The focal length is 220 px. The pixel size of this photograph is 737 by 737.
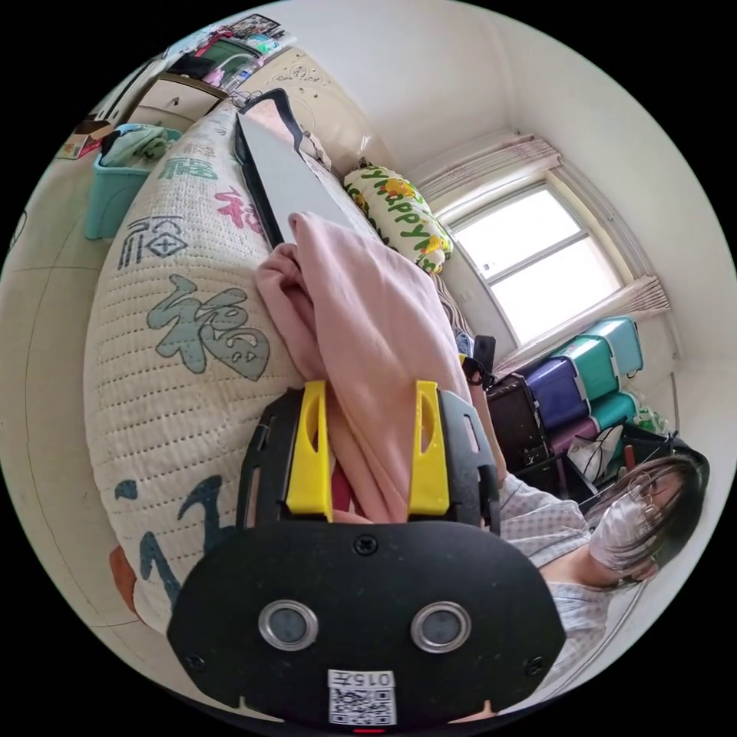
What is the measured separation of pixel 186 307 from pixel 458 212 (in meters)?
2.607

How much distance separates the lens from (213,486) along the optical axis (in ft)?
0.275

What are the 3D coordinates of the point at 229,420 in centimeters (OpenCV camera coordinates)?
(-8.2, 2.6, 10.6)

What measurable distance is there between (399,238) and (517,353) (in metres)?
1.304

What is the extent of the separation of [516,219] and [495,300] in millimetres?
1106

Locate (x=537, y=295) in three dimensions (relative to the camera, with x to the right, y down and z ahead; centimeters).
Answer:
(164.8, -79.0, 165.8)

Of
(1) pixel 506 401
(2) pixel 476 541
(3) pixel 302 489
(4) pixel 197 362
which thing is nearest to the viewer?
(2) pixel 476 541

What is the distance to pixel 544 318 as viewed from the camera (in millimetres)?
1642

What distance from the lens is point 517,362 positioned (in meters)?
1.471

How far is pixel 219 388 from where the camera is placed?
0.357ft

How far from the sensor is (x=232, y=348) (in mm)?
126

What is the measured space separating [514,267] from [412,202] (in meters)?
1.215

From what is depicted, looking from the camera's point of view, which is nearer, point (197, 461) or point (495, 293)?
point (197, 461)

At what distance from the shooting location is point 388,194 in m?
1.322

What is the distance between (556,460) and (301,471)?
1.576 meters

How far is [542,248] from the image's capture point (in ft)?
5.133

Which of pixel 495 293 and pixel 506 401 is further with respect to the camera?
pixel 495 293

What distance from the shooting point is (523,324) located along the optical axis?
1.751 metres

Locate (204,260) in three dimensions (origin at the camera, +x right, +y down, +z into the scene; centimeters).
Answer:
(-13.7, -9.4, 13.0)

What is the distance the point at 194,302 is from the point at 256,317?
0.163 feet

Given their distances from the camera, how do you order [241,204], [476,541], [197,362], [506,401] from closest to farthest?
[476,541] → [197,362] → [241,204] → [506,401]

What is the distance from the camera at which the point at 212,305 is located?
123 mm

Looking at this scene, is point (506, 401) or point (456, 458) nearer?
point (456, 458)
